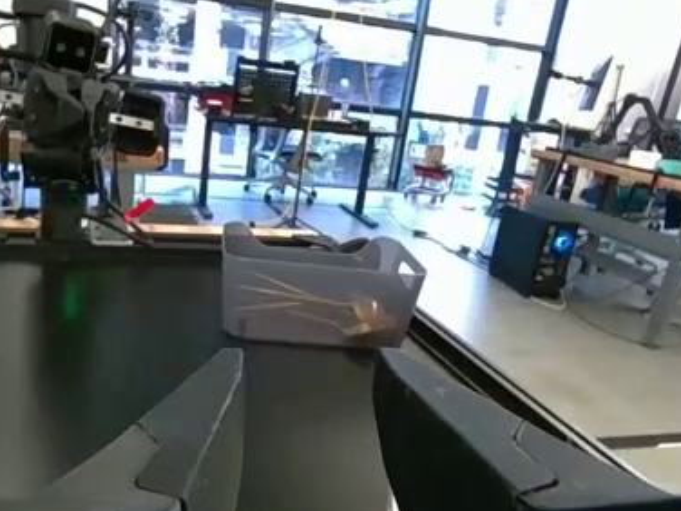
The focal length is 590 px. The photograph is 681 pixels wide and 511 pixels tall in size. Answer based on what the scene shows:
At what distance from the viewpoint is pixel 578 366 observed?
2702mm

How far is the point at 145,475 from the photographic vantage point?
5.9cm

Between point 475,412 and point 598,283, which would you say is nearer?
point 475,412

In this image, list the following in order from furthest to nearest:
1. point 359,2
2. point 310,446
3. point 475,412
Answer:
point 359,2, point 310,446, point 475,412

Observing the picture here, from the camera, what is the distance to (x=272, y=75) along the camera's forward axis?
4209mm

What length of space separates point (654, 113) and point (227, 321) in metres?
3.573

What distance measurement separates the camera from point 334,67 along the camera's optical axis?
196.33 inches

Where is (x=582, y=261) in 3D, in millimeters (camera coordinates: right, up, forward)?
(1461, -44, 3819)

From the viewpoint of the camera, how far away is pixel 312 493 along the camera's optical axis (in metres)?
0.356

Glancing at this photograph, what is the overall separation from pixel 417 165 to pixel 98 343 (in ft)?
16.499

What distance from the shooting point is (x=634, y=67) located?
4419mm

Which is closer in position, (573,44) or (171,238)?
(171,238)

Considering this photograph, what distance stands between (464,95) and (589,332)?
2902 millimetres

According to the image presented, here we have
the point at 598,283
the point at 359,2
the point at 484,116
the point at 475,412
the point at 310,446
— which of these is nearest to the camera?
the point at 475,412

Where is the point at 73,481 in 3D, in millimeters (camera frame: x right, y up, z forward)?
(-28, -24, 58)

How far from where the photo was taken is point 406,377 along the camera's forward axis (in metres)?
0.092

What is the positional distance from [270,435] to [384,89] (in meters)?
5.058

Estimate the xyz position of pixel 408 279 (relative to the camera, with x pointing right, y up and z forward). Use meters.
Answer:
(0.060, -0.023, 0.552)

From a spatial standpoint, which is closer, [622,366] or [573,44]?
[622,366]

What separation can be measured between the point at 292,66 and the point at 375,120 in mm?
1204

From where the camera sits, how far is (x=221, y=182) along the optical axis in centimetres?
471.6

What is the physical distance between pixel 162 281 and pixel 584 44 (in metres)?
5.176

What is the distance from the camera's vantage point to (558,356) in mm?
2805
